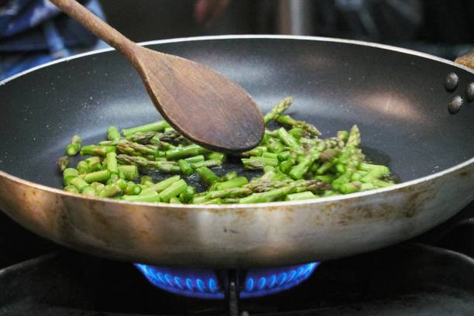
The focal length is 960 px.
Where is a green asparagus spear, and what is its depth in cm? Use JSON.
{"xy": [145, 128], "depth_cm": 63.9}
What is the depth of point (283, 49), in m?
0.673
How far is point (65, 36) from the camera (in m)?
0.753
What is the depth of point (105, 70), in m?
0.653
